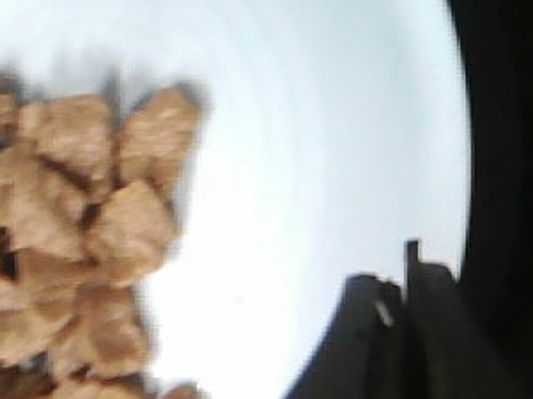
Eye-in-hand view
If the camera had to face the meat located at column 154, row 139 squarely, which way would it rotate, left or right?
Left.
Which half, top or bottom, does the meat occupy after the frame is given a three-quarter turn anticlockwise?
Top.
